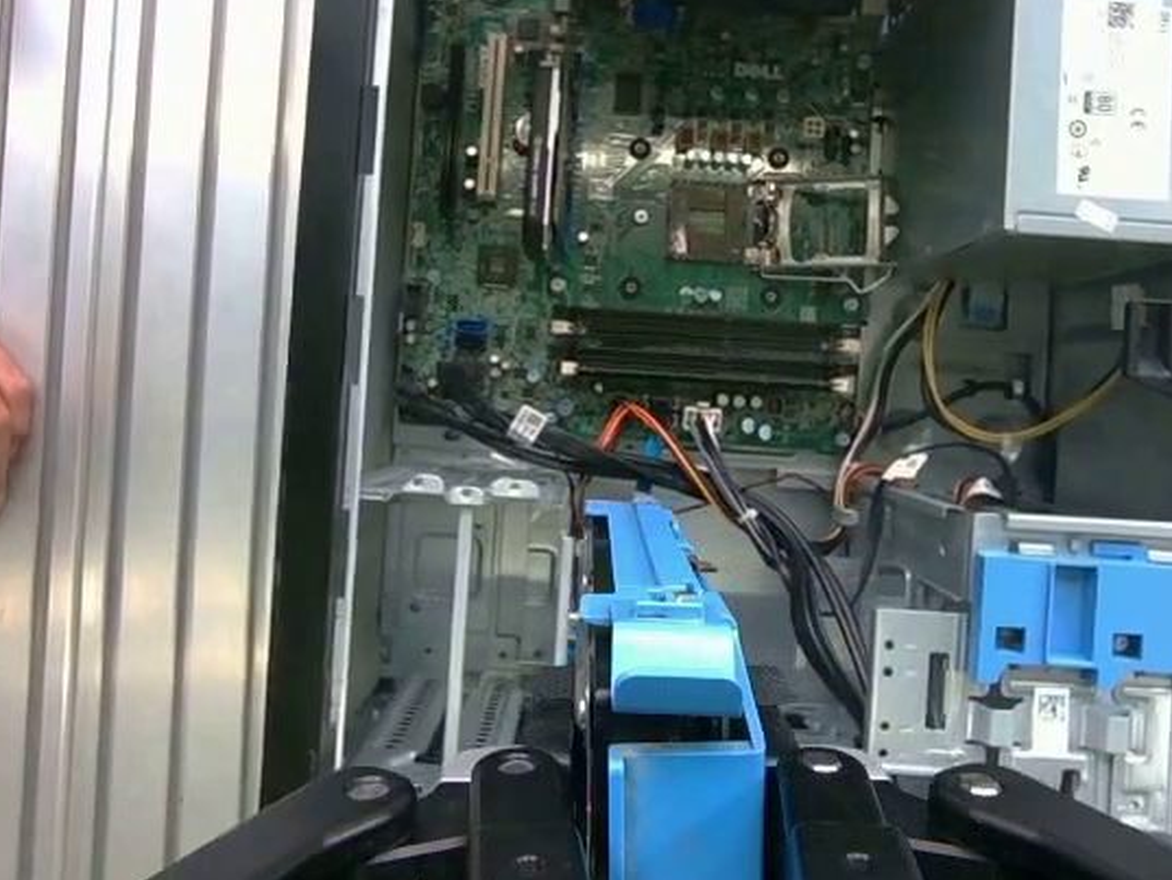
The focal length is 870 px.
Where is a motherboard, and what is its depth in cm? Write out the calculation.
Position in the image: (649, 210)
Edges: (412, 193), (884, 236)
Apparent span = sqrt((884 - 412)**2 + (236 - 193)**2) = 474 px
True span ~ 24.6 cm
Depth = focal length * true span / apparent span = 870 * 24.6 / 474 = 45.2 cm
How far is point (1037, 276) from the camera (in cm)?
41.9
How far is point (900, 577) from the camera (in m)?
0.38
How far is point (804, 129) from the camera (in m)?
0.46
